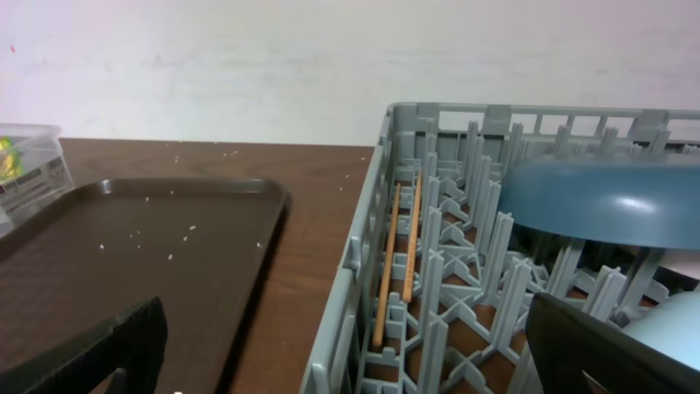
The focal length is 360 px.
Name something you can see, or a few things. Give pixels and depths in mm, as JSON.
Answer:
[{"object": "chopsticks", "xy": [411, 257], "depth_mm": 343}]

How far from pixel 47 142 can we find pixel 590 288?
0.620m

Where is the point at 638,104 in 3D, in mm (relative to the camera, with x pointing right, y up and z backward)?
(431, 134, -519)

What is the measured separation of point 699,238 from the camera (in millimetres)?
216

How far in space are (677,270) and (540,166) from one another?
0.120 metres

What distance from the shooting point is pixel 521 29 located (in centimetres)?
49.6

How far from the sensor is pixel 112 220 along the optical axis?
0.439m

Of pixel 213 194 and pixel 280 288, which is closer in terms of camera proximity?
pixel 280 288

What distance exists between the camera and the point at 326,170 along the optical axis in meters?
0.548

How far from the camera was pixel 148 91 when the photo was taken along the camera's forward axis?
62.9cm

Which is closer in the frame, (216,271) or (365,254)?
(365,254)

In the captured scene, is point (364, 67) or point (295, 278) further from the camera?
point (364, 67)

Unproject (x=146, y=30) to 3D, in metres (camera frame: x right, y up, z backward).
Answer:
(-0.328, 0.270, -0.575)

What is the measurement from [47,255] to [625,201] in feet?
1.758

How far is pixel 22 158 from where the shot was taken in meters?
0.418

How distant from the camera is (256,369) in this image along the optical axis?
26.8 centimetres

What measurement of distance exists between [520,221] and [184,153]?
1.788ft

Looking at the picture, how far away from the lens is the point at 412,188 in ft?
1.516
